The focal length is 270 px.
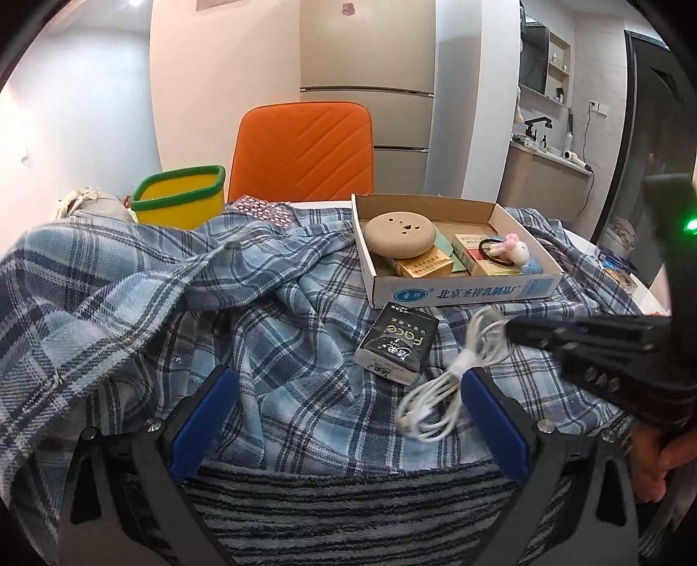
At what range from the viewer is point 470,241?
1.003 ft

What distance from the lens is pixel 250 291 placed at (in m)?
0.199

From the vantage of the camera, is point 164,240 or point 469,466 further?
point 164,240

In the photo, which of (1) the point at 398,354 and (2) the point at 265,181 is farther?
(2) the point at 265,181

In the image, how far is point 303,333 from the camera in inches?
8.46

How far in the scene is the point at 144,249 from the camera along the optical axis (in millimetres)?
122

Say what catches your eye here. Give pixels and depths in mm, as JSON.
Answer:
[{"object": "orange chair", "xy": [305, 147], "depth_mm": 570}, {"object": "small plush bunny", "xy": [517, 250], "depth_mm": 257}, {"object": "blue plaid shirt", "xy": [270, 278], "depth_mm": 221}, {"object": "yellow bin", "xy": [183, 198], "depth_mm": 268}, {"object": "shallow cardboard box", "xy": [461, 292], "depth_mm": 240}, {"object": "black tissue pack", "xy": [398, 344], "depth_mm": 184}]

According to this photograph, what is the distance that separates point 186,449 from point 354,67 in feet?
3.541

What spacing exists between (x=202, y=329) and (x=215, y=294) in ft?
0.168

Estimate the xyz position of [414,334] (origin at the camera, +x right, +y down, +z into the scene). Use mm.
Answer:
(50, 32, 194)

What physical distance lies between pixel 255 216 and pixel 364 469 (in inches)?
12.43

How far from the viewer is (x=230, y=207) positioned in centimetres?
33.1

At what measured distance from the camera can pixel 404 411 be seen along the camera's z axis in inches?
6.46

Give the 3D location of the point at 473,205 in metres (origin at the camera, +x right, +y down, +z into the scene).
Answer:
(0.197, -0.134, 0.372)

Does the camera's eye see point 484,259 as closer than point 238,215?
Yes

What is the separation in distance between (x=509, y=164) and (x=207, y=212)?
1484 millimetres

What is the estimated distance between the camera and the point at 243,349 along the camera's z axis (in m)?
0.179

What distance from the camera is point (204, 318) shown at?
20.6 cm
